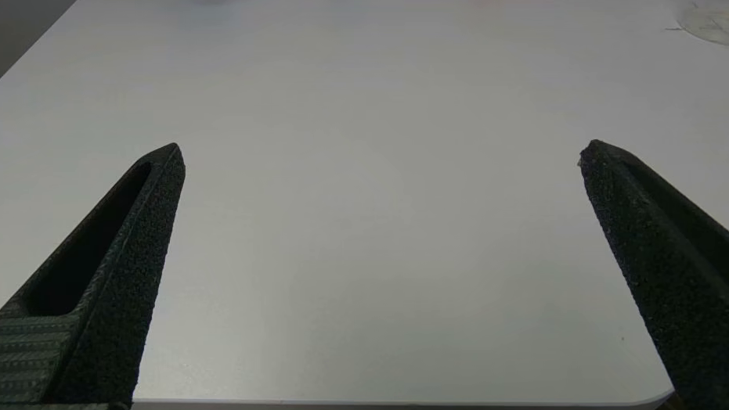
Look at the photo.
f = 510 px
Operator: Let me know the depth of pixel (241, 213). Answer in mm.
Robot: about 287mm
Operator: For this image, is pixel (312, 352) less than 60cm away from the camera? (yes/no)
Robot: yes
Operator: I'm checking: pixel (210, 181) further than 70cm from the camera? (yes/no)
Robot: no
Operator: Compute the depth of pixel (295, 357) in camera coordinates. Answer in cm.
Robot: about 22.8cm
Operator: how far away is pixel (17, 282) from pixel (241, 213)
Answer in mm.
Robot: about 118mm
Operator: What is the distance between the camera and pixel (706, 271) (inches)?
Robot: about 3.2in
